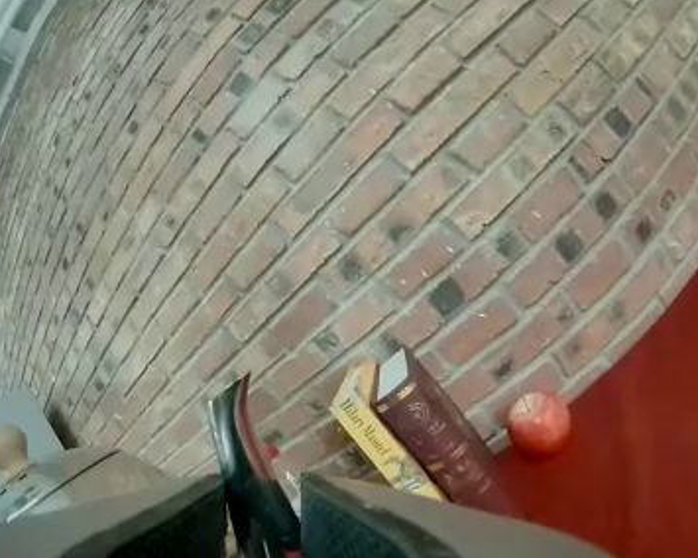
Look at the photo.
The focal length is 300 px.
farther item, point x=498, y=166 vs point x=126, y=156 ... point x=126, y=156
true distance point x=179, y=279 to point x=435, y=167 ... 44.5cm
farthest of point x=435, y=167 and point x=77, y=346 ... point x=77, y=346
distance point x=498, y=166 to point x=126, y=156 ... 65.4cm
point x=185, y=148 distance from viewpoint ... 47.0cm
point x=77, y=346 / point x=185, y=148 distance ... 57.0cm
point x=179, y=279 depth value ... 47.6cm
